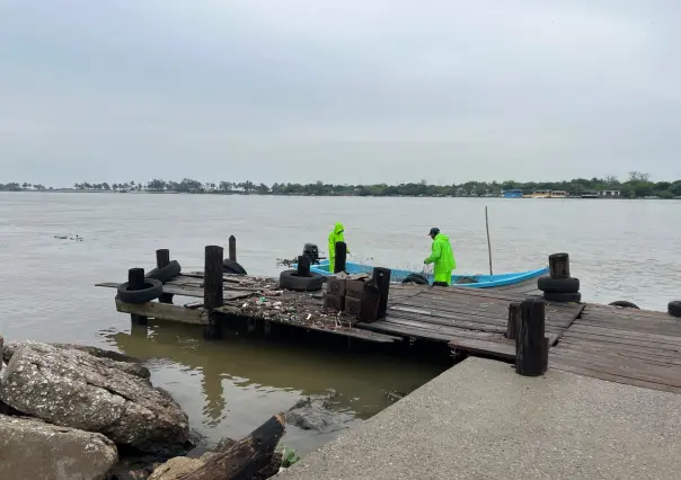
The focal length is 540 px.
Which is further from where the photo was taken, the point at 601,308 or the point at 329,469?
the point at 601,308

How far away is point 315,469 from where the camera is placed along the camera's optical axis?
13.1 ft

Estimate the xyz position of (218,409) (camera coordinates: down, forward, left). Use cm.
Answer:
(242, 776, 175)

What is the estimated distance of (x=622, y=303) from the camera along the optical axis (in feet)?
34.5

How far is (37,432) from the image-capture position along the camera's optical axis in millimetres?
4492

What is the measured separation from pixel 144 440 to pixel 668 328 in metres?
7.56

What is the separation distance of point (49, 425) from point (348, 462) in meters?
2.68

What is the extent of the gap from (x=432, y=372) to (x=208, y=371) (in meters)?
3.86

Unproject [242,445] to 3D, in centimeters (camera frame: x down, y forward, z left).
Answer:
(162, 429, 77)

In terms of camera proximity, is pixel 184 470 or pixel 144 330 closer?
pixel 184 470

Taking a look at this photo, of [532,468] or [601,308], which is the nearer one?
[532,468]

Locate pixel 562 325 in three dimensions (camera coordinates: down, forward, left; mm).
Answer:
(1325, 8461, -3449)

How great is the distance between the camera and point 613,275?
78.9 ft

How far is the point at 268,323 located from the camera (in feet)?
34.5

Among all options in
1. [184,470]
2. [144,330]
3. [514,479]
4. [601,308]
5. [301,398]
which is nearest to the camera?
[514,479]

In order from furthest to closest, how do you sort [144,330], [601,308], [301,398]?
[144,330] > [601,308] > [301,398]

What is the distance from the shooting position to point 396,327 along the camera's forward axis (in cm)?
873

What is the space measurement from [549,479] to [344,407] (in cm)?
413

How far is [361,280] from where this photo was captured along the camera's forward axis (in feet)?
30.3

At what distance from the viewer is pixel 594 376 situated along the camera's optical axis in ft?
20.1

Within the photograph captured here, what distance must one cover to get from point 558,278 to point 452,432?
634 cm

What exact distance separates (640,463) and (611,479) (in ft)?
1.38

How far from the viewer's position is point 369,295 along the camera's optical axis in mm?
9031
